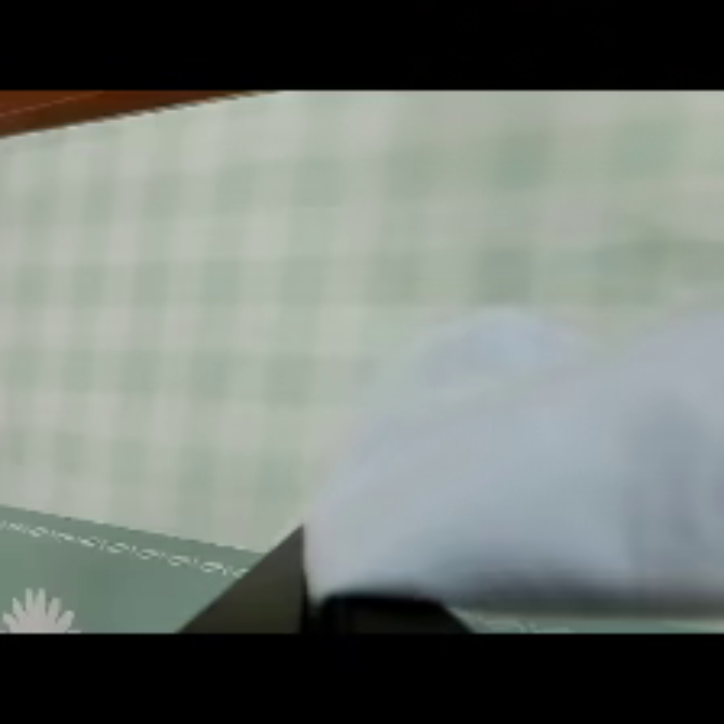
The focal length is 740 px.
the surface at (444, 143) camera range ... 53.2 cm.
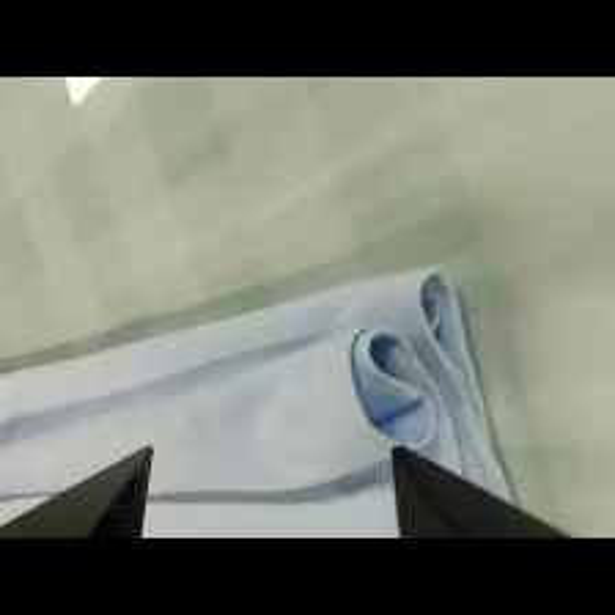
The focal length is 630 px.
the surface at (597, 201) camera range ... 16.0 cm.
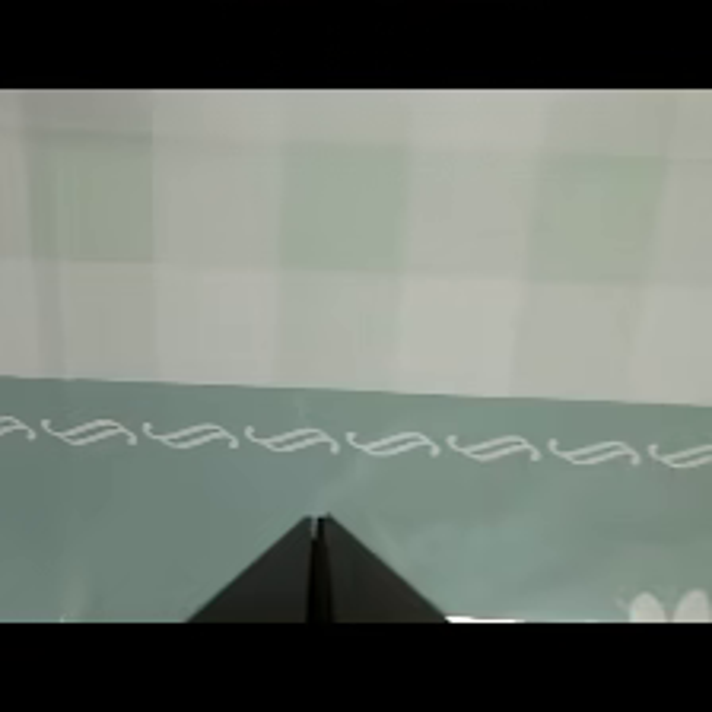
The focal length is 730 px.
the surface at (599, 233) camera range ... 24.9 cm.
